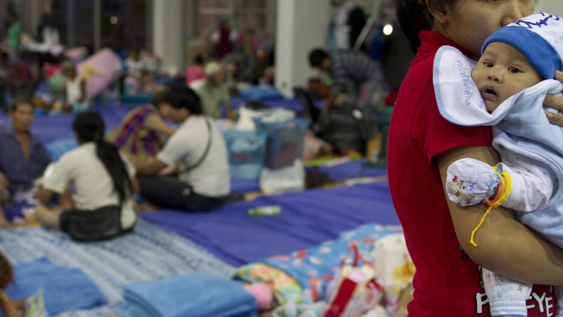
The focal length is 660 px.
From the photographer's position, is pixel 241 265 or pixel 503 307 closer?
pixel 503 307

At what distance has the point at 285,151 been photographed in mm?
5832

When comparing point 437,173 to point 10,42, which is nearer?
point 437,173

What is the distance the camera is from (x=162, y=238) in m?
4.37

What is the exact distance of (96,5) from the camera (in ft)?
49.0

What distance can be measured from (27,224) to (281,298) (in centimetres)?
224

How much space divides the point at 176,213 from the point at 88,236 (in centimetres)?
86

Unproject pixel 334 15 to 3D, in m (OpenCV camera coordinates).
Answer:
(0.93, -2.54, 11.75)

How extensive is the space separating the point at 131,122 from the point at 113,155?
3.82ft

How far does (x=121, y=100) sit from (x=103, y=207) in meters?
6.19

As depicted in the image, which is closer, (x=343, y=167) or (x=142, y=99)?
(x=343, y=167)

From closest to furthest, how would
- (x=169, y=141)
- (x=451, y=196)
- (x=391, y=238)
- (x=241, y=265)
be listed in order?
(x=451, y=196) → (x=391, y=238) → (x=241, y=265) → (x=169, y=141)

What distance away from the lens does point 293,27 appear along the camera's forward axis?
11.1 meters

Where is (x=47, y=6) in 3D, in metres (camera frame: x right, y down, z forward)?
(-5.21, -3.37, 14.41)

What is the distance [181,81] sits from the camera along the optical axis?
11.2m

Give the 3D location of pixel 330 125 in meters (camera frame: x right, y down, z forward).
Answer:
(0.53, -0.36, 7.20)

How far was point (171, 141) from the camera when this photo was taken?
4.97 metres

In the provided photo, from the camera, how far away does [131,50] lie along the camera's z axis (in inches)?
602

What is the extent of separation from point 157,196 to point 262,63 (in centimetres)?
825

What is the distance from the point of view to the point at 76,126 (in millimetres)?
4313

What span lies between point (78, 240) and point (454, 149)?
146 inches

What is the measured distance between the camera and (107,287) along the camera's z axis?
3.60 metres

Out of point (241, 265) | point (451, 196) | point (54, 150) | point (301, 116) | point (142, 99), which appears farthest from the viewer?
point (142, 99)
